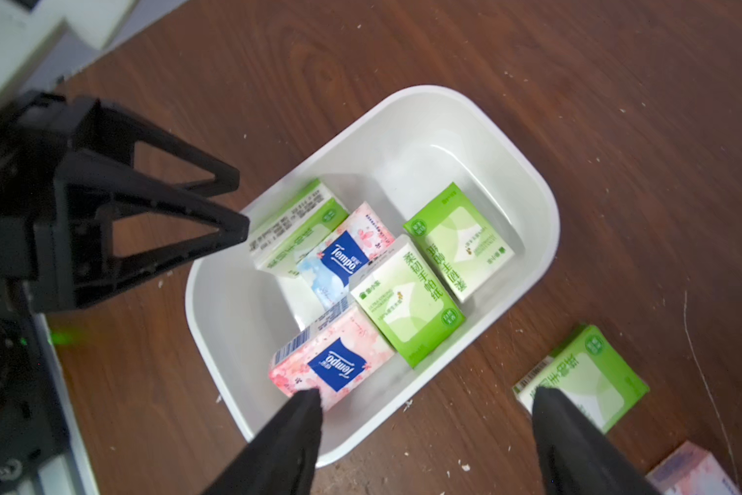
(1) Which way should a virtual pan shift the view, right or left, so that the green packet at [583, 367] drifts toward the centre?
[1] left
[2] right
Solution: 2
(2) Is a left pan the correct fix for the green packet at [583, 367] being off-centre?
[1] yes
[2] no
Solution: 2
